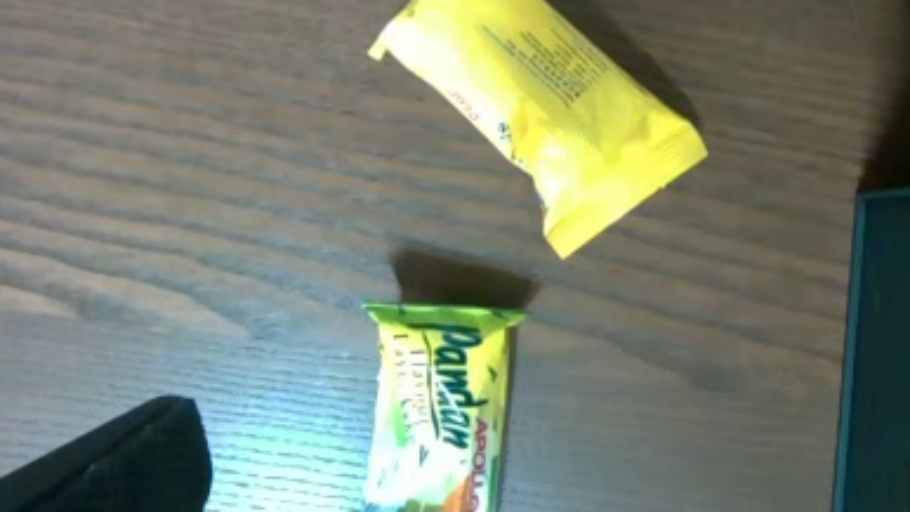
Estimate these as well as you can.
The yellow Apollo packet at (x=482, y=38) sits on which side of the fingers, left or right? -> Left
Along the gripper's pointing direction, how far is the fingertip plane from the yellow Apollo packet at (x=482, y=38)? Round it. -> 0.18 m
